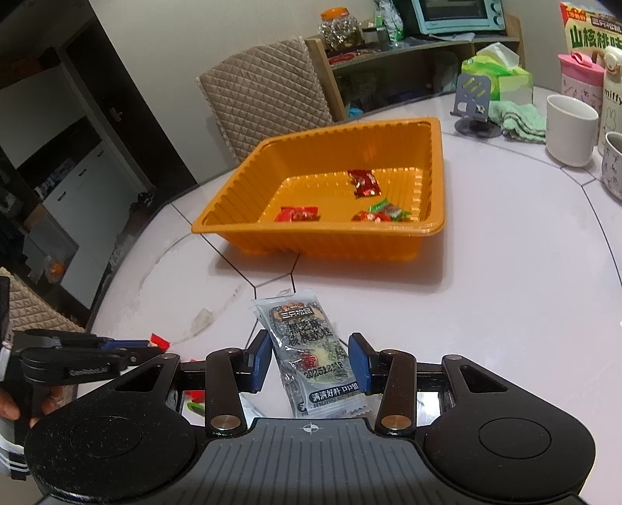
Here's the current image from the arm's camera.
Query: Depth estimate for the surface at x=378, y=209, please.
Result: about 0.312 meters
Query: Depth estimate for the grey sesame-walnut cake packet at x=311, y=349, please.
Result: about 0.136 meters
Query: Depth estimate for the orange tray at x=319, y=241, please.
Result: about 0.284 meters
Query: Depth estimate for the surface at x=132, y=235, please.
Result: about 2.267 meters
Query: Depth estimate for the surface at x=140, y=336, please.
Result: about 0.341 meters
